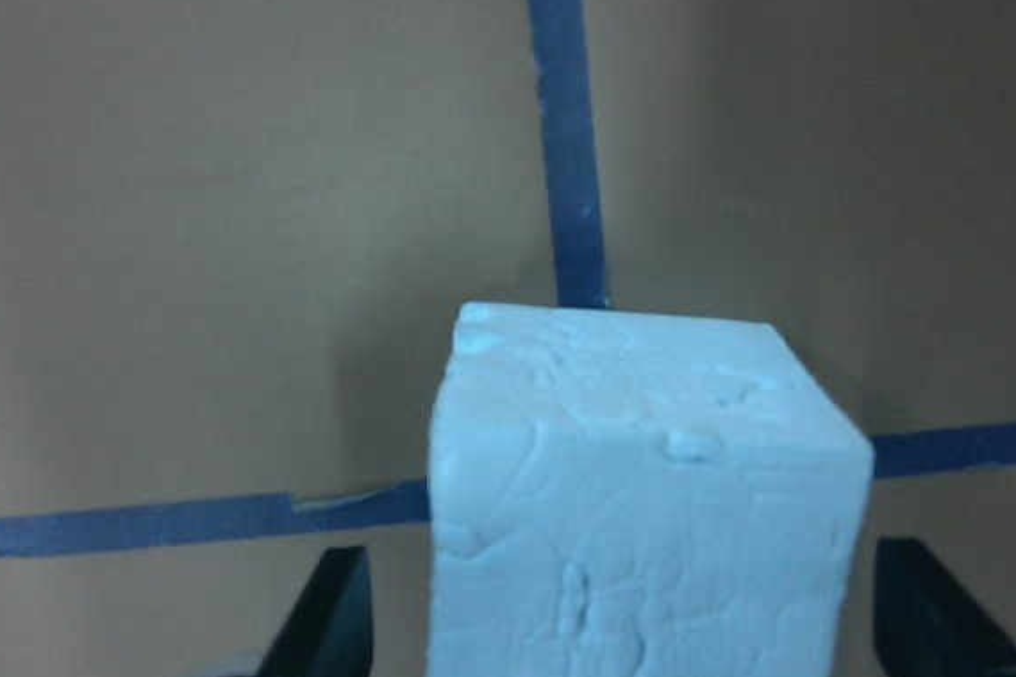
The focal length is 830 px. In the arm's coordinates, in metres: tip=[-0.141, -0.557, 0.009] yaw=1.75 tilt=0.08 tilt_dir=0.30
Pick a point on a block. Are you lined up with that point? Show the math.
Block: at (649, 484)
Going straight down, the gripper lands at: (611, 520)
Error right in the picture ≈ 0.001 m
Error up in the picture ≈ 0.037 m
Picture right, in the arm's axes = (cos(yaw), sin(yaw)) = (cos(1.75), sin(1.75)) = (-0.178, 0.984)
Picture up, in the arm's axes = (-sin(yaw), cos(yaw)) = (-0.984, -0.178)
Move = error right · picture right + error up · picture up = 0.001 · (-0.178, 0.984) + 0.037 · (-0.984, -0.178) = (-0.037, -0.006) m
New position = tip + move = (-0.141, -0.557) + (-0.037, -0.006) = (-0.178, -0.563) m
Distance to move = √((-0.037)² + (-0.006)²) = 0.037 m
Lined up (within 0.02 m)? 0.037 ≥ 0.02, so no
